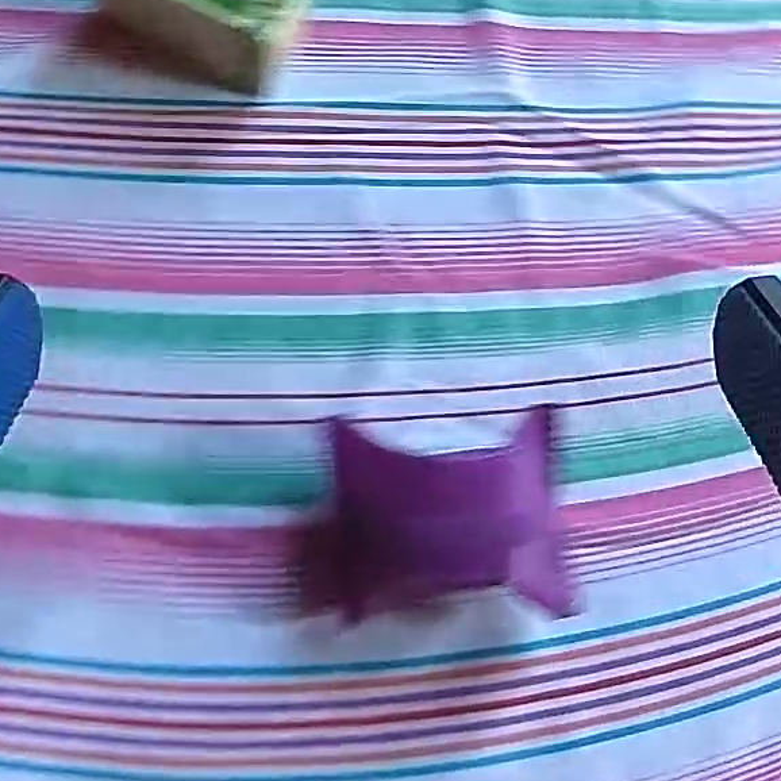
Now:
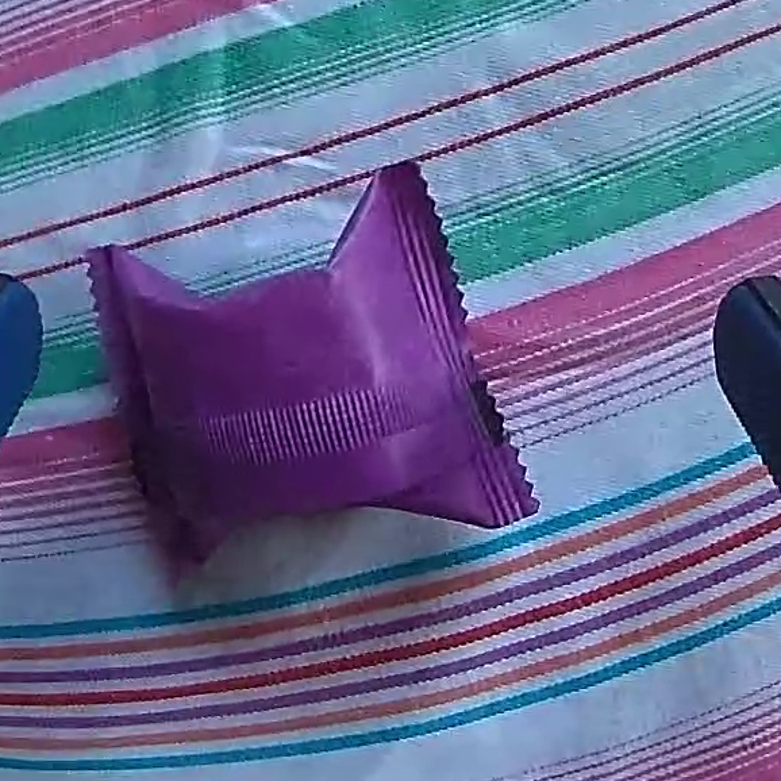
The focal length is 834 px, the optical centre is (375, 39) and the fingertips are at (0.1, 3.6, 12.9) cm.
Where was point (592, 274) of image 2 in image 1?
[616, 495]
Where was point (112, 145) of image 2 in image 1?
[322, 353]
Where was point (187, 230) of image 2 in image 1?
[368, 420]
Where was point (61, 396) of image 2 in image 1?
[254, 507]
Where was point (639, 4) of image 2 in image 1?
[666, 349]
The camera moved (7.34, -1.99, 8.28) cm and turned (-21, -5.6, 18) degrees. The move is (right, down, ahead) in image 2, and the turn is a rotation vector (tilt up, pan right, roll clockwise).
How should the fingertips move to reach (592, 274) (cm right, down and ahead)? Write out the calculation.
In image 1: (616, 495)
Lens distortion: too large to triangulate
Depth by eye ≈ 13.5 cm
Right of the camera ≈ 3.7 cm
Down from the camera ≈ 4.0 cm
Offset = (right, down, depth) − fingertips = (3.7, 4.0, 13.5) − (0.1, 3.6, 12.9) = (3.6, 0.4, 0.6) cm
Between the fingers? maybe
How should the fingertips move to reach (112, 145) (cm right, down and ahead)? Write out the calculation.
In image 1: (322, 353)
Lens distortion: large, but it has little effect on this depth
Without the rotation = (322, 353) rotated by (21, 5.6, -18) degrees = (451, 27)
Disparity in x = 451 − 112 = 339 px
Pixels from centre = 451 − 375 = 76 px
Depth = (focal length × move right − pixels from centre × move ahead) / disparity = (834 × 7.34 − 76 × 8.28) / 339 = (6121.56 − 629.28) / 339 = 5492.28 / 339 = 16.2 cm
Right of the camera ≈ -5.3 cm
Down from the camera ≈ 2.1 cm
Offset = (right, down, depth) − fingertips = (-5.3, 2.1, 16.2) − (0.1, 3.6, 12.9) = (-5.4, -1.5, 3.3) cm
Between the fingers? no
